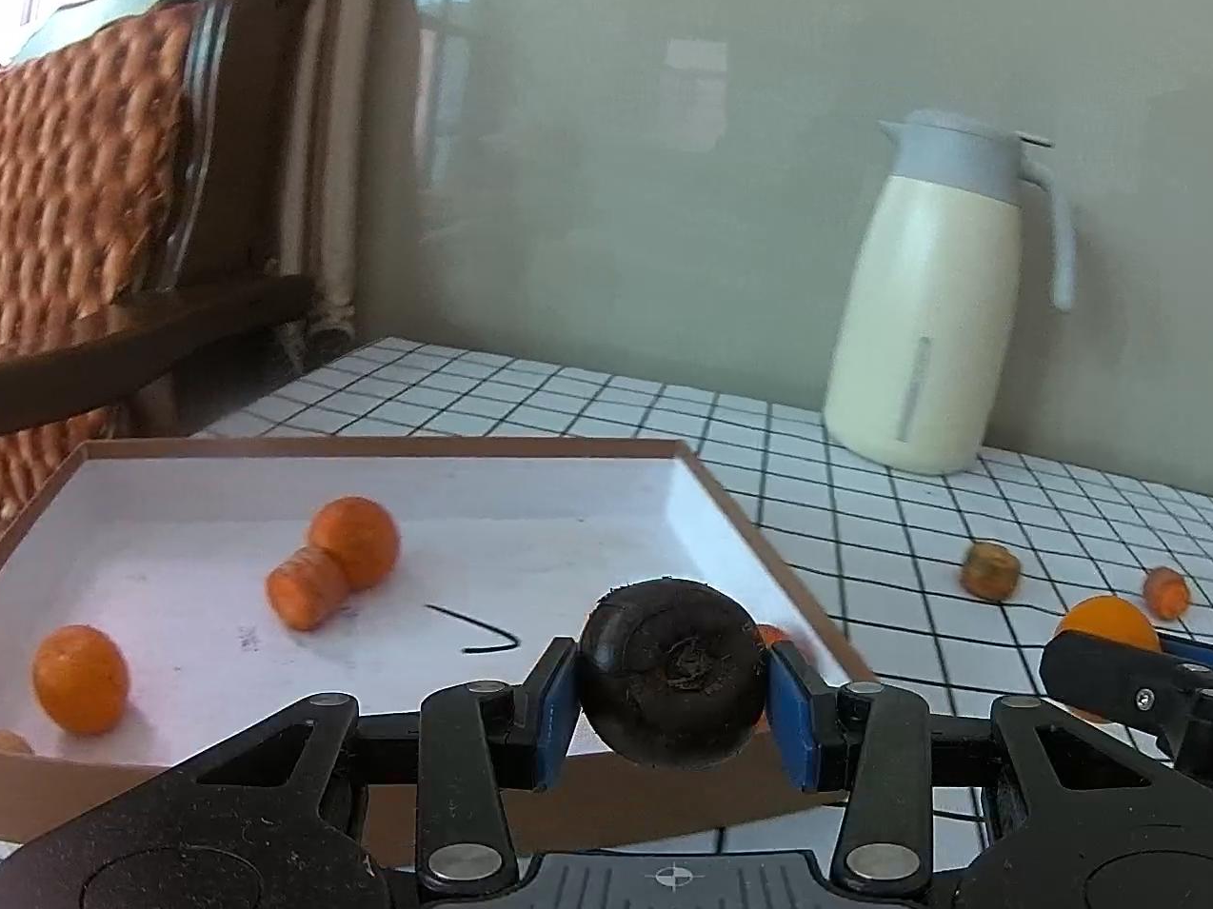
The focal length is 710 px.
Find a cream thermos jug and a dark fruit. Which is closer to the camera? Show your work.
Cream thermos jug: at (925, 324), depth ~ 47.4 cm
Dark fruit: at (672, 659), depth ~ 13.4 cm
Comparison: 13.4 < 47.4
Closer: dark fruit
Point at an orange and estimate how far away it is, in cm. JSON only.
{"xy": [354, 530], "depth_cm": 27.9}
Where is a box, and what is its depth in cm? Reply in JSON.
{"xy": [153, 543], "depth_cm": 28.3}
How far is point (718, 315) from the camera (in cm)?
63.2
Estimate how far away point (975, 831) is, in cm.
20.9
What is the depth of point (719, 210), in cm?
59.7
